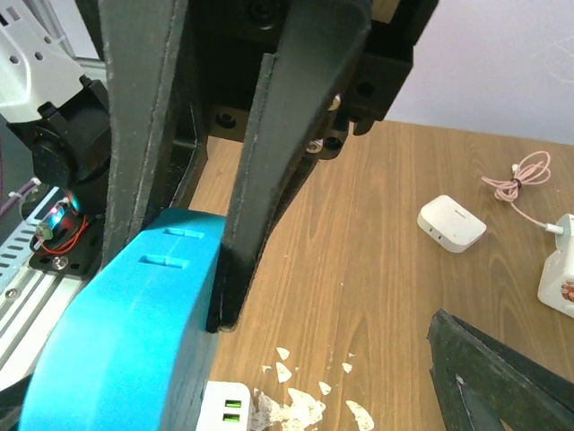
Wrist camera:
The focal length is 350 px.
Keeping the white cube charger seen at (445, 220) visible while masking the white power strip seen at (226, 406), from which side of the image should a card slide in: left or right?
left

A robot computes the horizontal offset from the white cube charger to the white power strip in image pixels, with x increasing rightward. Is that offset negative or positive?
negative

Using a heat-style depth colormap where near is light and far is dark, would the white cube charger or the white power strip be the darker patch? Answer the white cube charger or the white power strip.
the white cube charger

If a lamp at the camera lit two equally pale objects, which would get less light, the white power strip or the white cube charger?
the white cube charger

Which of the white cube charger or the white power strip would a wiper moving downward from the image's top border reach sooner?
the white cube charger

